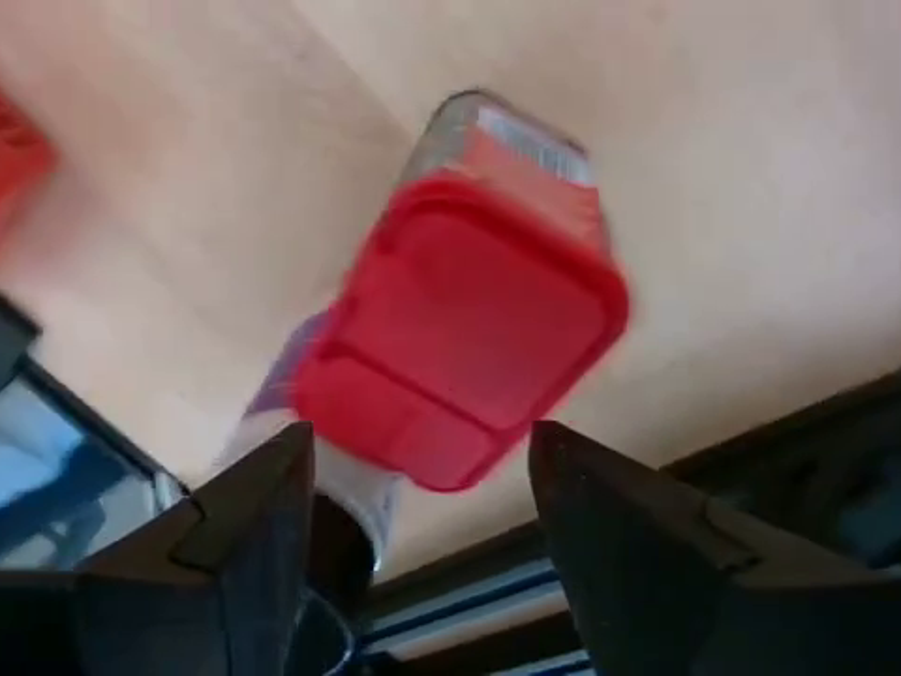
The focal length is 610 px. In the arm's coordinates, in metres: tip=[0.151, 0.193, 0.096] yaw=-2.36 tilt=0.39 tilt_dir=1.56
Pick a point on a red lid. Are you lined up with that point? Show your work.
Red lid: pixel (470, 320)
Where the gripper would land: (435, 397)
Offset right in the image ≈ 0.005 m
Offset up in the image ≈ 0.019 m
Image right, in the arm's axes = (cos(yaw), sin(yaw)) = (cos(-2.36), sin(-2.36)) = (-0.710, -0.704)
Image up, in the arm's axes = (-sin(yaw), cos(yaw)) = (0.704, -0.710)
Move = offset right × image right + offset up × image up = 0.005 × (-0.710, -0.704) + 0.019 × (0.704, -0.710) = (0.010, -0.017) m
Target = tip + move = (0.151, 0.193) + (0.010, -0.017) = (0.161, 0.176) m
Length of the move = √(0.010² + (-0.017)²) = 0.01972 m
Lined up (within 0.02 m)? 0.01972 < 0.02, so yes
